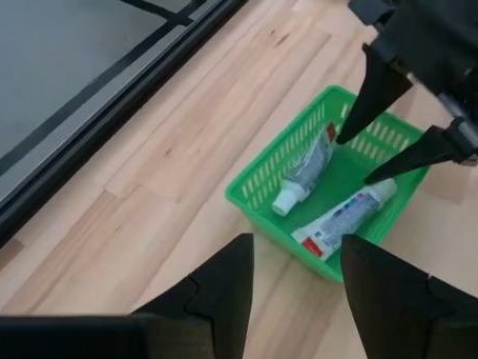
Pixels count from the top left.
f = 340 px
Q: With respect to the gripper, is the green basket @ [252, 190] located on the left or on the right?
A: left
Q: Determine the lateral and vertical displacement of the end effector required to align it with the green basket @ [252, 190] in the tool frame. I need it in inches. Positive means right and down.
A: -0.9, 1.5
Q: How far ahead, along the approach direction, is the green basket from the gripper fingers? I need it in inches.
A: 6.7
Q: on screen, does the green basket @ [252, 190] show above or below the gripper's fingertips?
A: above
